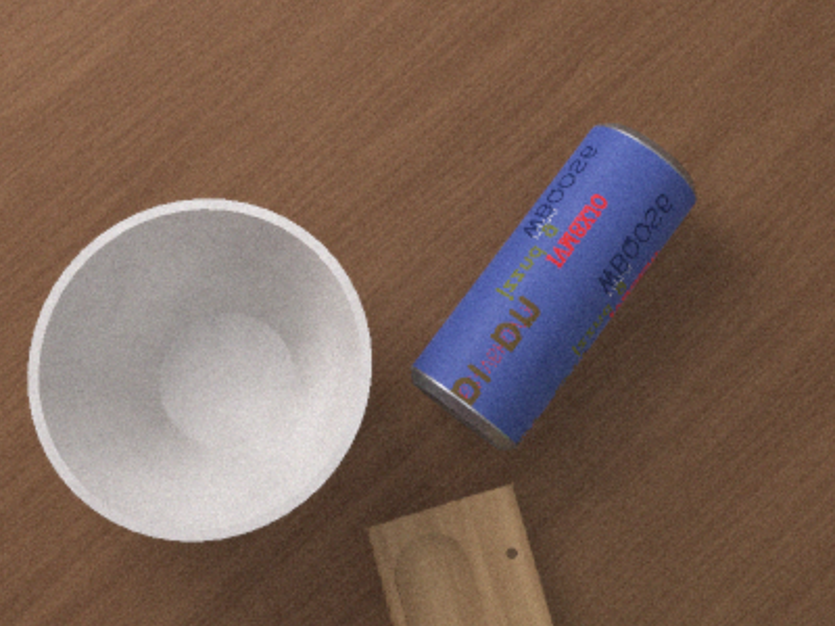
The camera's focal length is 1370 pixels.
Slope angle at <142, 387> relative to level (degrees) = 60
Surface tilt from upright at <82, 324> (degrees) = 27
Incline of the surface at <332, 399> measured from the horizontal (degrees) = 62
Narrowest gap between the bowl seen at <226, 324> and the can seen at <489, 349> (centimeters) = 2.5
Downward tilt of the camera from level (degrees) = 82
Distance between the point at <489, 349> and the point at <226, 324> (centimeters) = 12.0
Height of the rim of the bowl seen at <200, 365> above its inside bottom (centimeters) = 5.9
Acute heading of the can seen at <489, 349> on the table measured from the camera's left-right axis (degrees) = 53
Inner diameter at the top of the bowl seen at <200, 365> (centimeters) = 12.0
